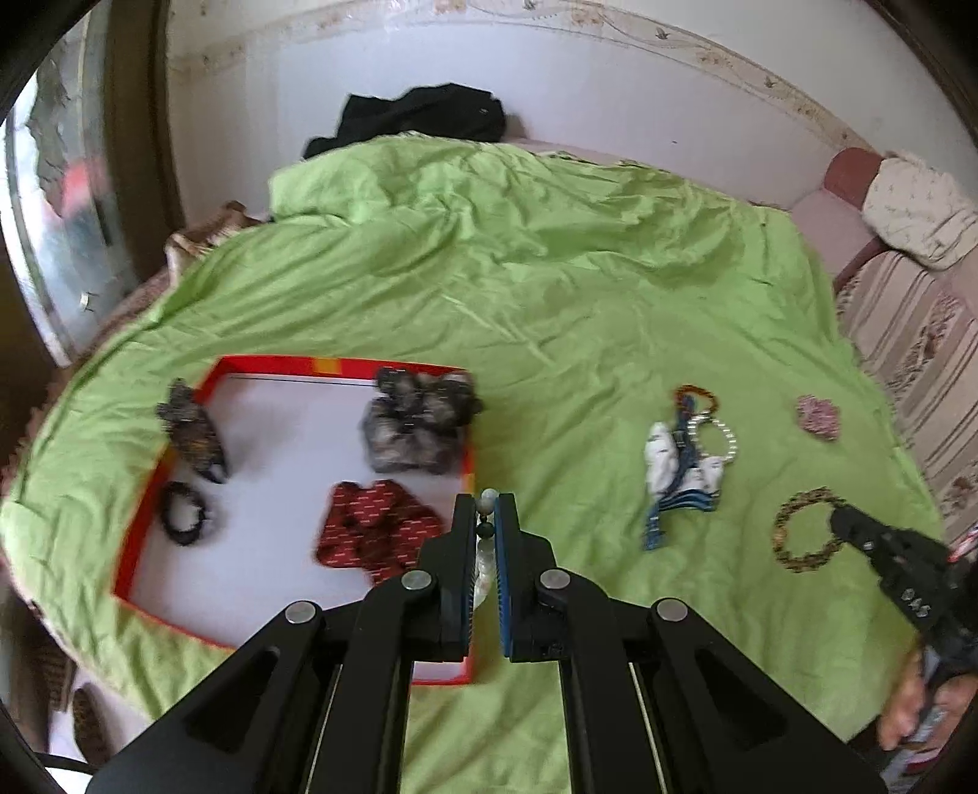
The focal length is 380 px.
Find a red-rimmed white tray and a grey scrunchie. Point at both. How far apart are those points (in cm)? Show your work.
Red-rimmed white tray: at (275, 438), depth ≈ 29.2 cm
Grey scrunchie: at (415, 422), depth ≈ 27.3 cm
Offset across the image ≈ 13.4 cm
Depth offset = 29.2 - 27.3 = 1.9 cm
Distance = √(offset across the image² + depth offset²) = √(13.4² + 1.9²) = 13.5 cm
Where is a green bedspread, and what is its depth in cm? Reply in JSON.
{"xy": [549, 275], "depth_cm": 52.2}
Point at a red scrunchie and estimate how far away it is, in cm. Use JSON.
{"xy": [373, 532], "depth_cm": 22.7}
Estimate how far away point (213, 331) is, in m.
0.378
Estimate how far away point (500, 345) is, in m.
0.425
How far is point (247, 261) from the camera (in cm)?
47.5
